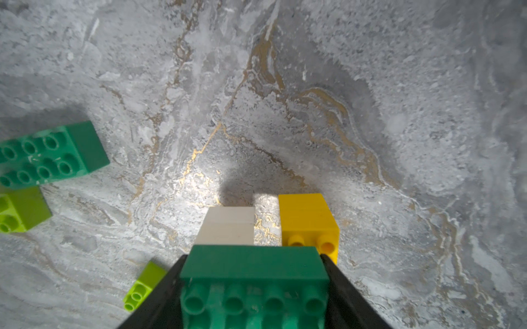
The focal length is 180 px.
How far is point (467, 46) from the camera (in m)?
0.103
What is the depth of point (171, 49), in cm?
11.3
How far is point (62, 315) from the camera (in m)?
0.199
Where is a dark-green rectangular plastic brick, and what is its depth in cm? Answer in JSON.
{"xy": [55, 154], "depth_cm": 11.8}
